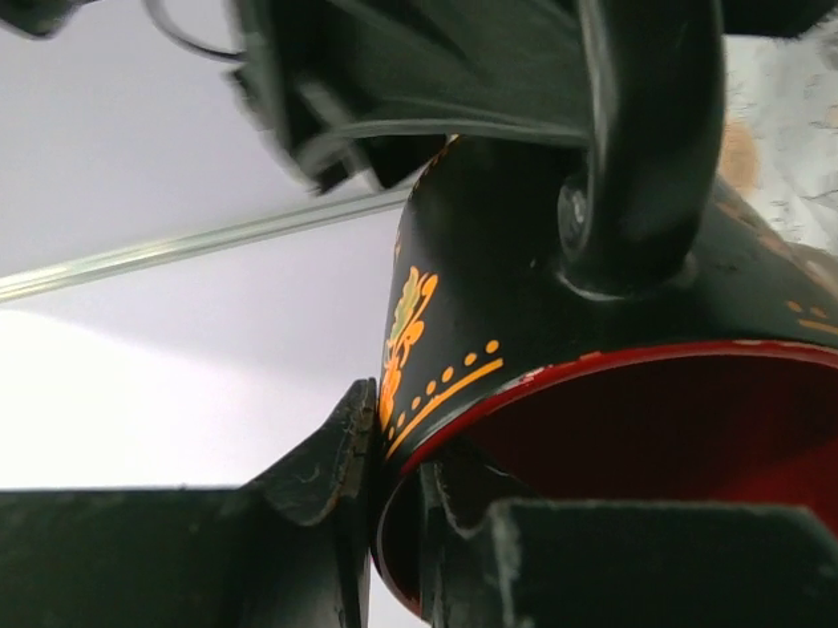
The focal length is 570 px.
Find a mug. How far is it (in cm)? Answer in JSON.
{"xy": [708, 385], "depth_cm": 15.1}
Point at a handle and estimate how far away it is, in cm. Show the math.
Pixel: (634, 198)
Endpoints: (591, 140), (718, 153)
Size in pixels = sqrt((718 - 591)**2 + (153 - 140)**2) = 128 px
Actual size ~ 1.7 cm
Distance from the camera = focal length * actual size / size in pixels = 570 * 1.7 / 128 = 7.6 cm
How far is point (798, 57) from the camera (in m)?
0.240
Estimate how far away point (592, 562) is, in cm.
3.2
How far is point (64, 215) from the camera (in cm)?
82.2
